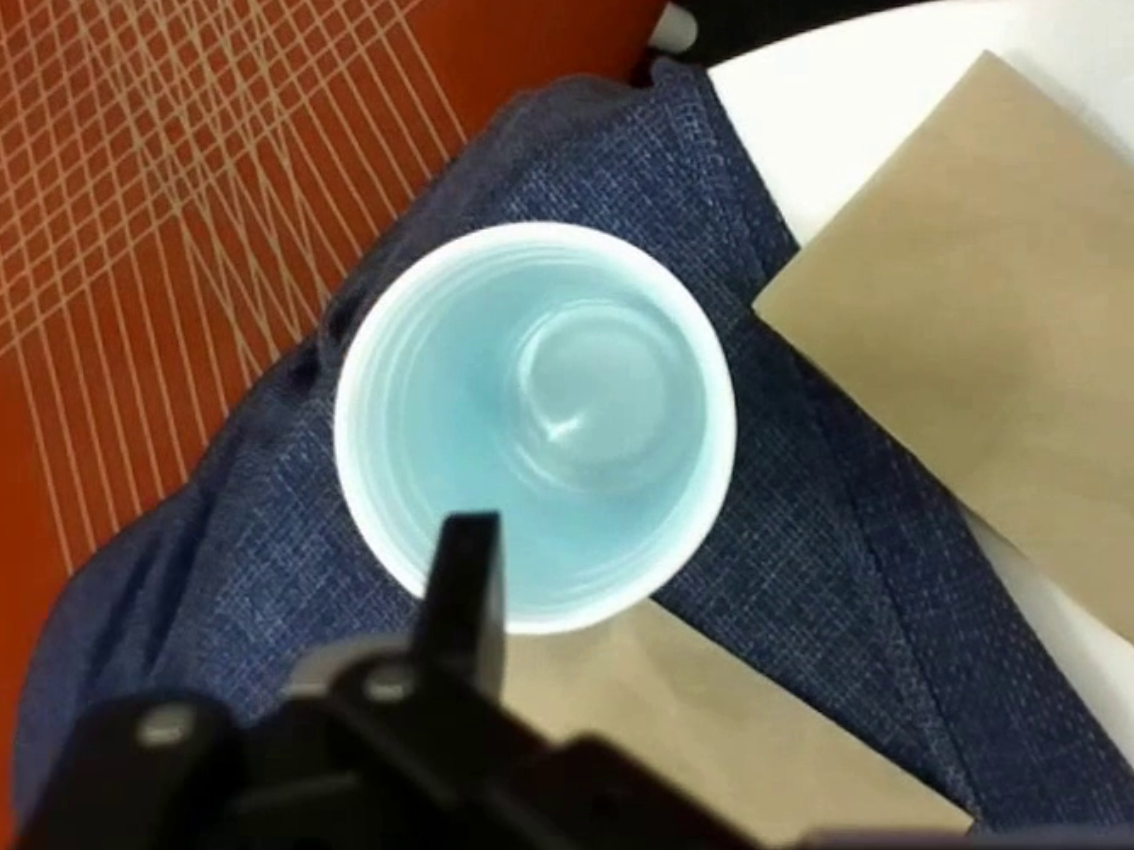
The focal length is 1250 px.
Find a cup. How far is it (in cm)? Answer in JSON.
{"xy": [534, 395], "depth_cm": 40.4}
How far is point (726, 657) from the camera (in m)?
0.406
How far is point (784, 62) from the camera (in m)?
0.390
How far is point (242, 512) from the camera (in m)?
0.445
